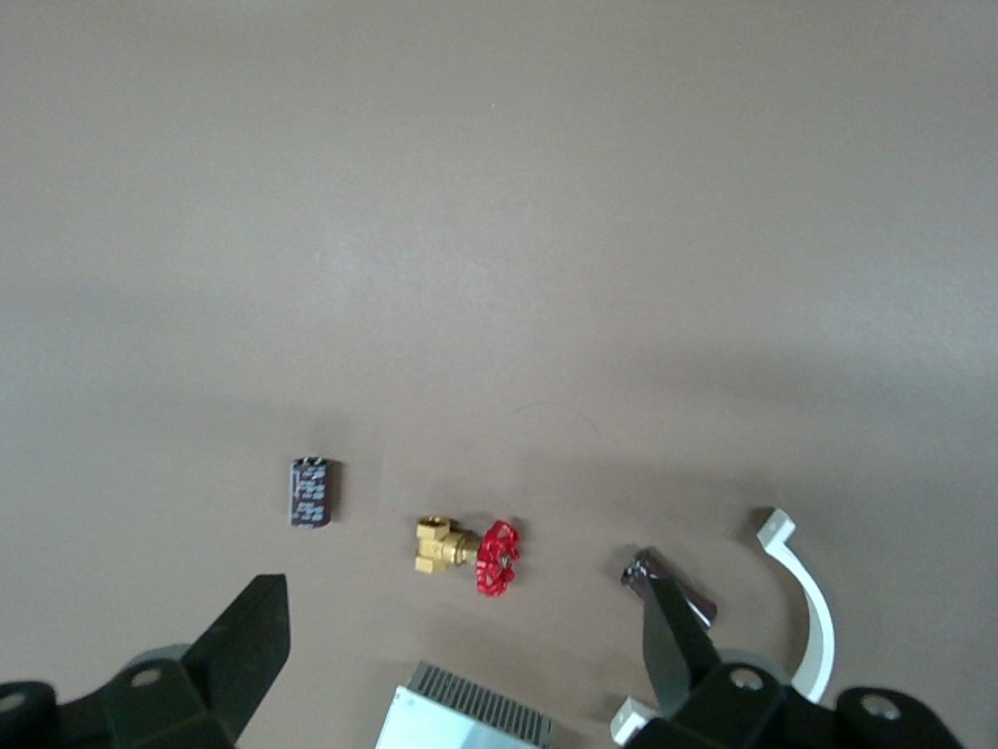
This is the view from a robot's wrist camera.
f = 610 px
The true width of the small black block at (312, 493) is 29 mm.
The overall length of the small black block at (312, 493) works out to 51 mm.
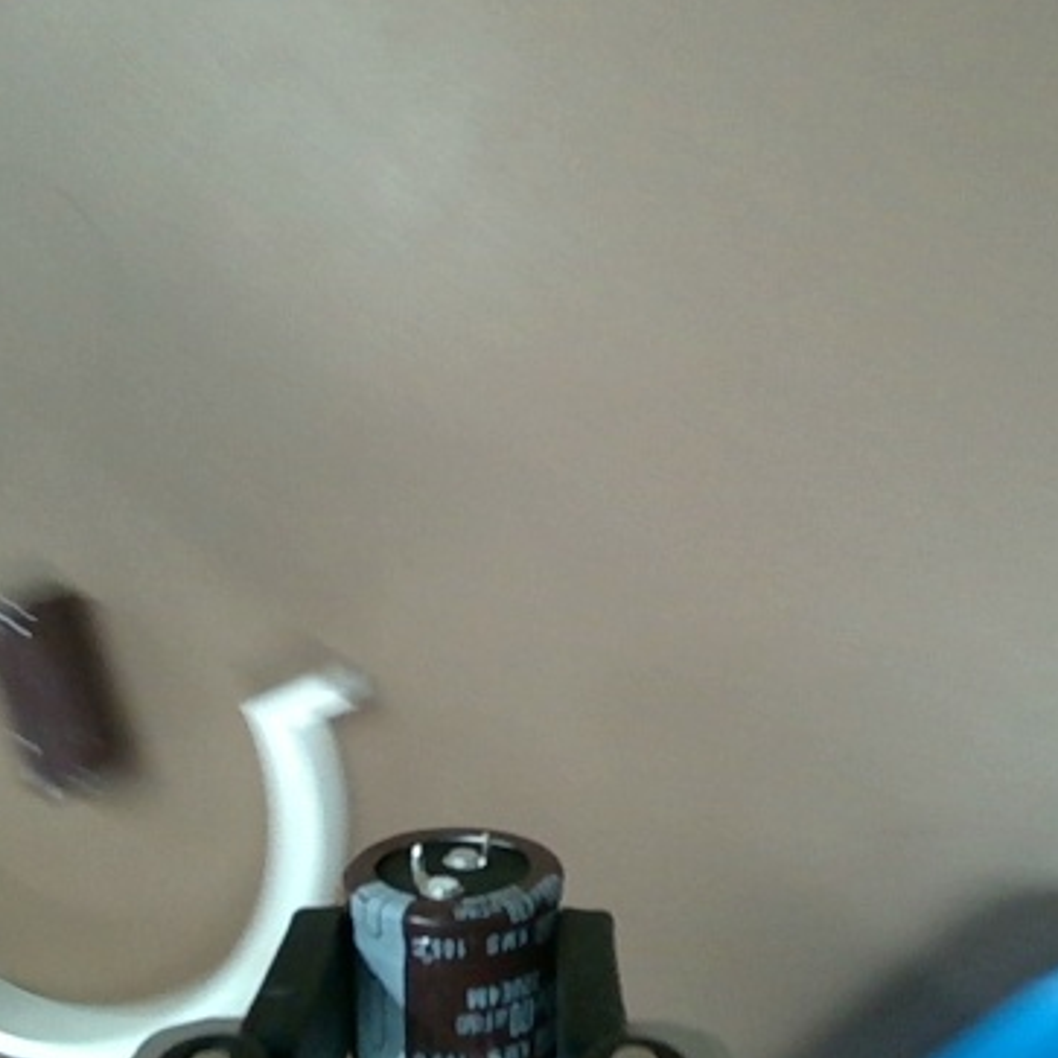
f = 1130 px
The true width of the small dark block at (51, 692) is 33 mm.
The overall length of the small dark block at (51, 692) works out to 64 mm.
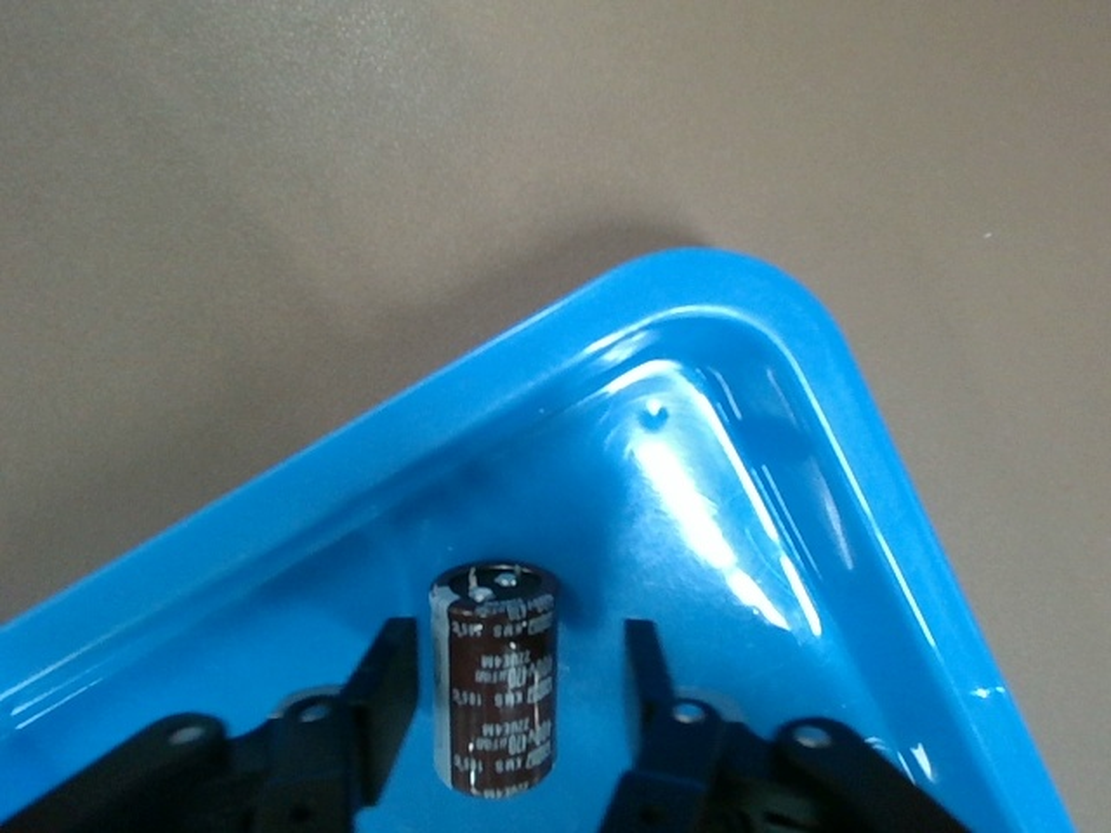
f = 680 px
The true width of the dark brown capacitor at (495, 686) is 27 mm.
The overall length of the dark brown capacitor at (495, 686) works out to 51 mm.
